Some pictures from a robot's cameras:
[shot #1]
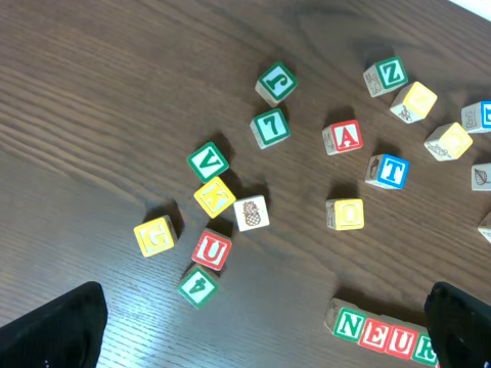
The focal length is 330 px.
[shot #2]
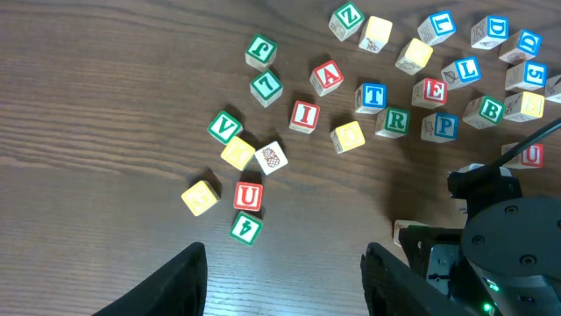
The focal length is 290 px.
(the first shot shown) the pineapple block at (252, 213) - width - 0.032 m.
